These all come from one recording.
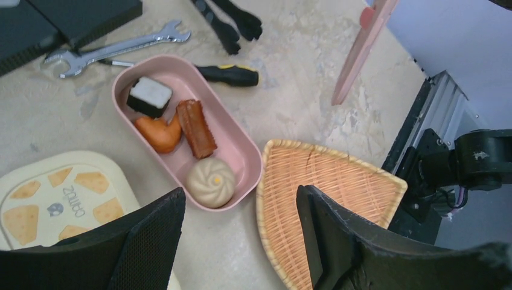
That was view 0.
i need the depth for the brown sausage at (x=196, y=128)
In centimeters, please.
31.0 centimetres.
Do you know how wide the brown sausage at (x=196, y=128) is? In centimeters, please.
3.0 centimetres.
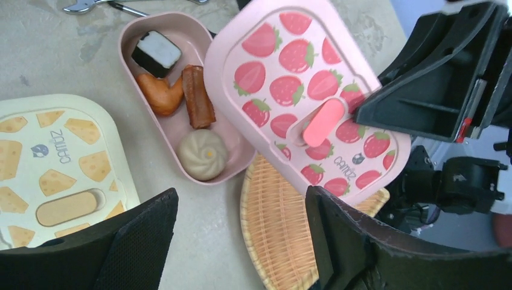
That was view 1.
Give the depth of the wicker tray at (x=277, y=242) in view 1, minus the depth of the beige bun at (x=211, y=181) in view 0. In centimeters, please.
6.7 centimetres.
